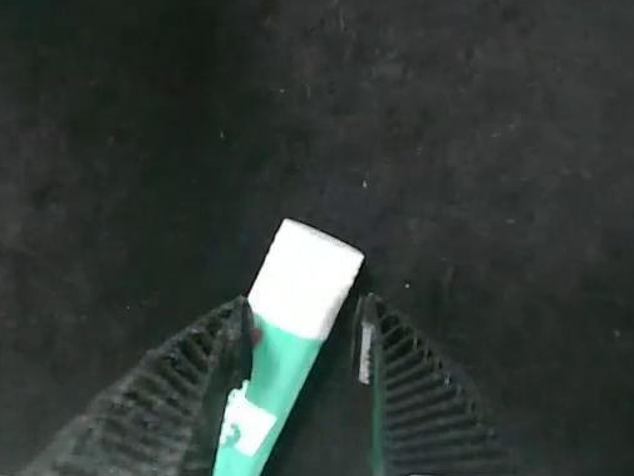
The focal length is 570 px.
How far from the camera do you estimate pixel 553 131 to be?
0.142m

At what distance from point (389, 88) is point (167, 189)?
0.205ft

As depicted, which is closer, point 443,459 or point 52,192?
point 443,459

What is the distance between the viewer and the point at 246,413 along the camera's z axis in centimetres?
13.8

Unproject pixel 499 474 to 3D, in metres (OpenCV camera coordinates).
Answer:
(0.026, 0.034, 0.084)

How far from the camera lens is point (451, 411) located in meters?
0.096

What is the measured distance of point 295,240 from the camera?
135 mm

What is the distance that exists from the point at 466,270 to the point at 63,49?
11.9cm

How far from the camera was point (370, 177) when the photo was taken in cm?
14.5

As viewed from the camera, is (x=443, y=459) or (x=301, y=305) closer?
(x=443, y=459)

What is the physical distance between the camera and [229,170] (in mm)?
146

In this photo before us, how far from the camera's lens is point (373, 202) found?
14.5 cm

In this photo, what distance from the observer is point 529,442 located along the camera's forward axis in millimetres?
147

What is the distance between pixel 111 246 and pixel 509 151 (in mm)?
105

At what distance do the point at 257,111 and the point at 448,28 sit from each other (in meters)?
0.051

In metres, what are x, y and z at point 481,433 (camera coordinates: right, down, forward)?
(0.026, 0.031, 0.091)
